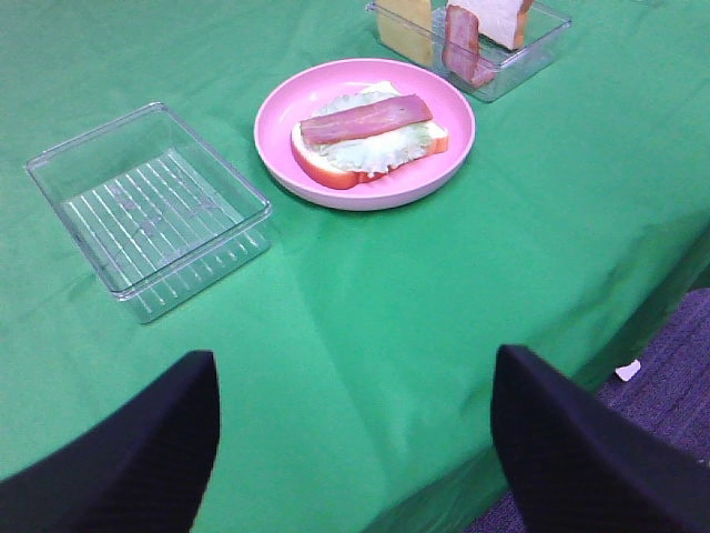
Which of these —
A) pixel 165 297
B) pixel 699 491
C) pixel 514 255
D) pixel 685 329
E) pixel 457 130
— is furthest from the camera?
pixel 685 329

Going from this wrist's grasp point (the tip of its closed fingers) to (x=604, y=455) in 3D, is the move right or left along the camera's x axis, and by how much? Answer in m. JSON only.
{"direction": "right", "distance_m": 0.035}

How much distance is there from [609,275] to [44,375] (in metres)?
0.44

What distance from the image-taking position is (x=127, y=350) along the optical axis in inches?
15.98

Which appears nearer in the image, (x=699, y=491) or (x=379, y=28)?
(x=699, y=491)

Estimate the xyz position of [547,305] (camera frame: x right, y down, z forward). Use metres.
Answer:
(0.150, 0.049, 0.425)

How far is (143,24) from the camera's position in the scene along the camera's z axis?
0.72 m

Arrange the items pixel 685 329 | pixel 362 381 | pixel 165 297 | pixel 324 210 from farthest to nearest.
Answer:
pixel 685 329
pixel 324 210
pixel 165 297
pixel 362 381

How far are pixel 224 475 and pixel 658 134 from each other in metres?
0.50

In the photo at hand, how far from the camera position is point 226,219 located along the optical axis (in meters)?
0.49

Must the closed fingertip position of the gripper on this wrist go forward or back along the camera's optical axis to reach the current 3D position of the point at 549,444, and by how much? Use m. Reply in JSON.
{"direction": "back", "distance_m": 0.028}

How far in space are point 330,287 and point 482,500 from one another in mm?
209

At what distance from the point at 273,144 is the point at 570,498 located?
48.1 centimetres

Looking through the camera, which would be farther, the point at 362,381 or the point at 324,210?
the point at 324,210

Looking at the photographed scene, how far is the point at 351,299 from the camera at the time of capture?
0.43 m

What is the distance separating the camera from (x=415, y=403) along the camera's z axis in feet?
1.23

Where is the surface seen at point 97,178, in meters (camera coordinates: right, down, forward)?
(-0.241, -0.060, 0.519)

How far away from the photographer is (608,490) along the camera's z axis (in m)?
0.07

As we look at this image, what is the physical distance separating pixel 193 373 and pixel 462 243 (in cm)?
38.0

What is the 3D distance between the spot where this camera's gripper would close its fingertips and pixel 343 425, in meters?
0.26

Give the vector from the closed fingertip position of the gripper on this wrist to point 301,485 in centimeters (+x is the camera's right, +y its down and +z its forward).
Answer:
(-3.2, 11.9, 22.1)

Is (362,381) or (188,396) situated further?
(362,381)

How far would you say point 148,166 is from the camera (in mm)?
537

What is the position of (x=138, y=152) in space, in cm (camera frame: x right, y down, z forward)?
(-20.8, -8.7, 53.4)

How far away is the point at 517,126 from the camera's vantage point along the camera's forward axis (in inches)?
22.03

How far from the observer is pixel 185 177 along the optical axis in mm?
524

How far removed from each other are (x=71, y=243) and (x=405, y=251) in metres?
0.29
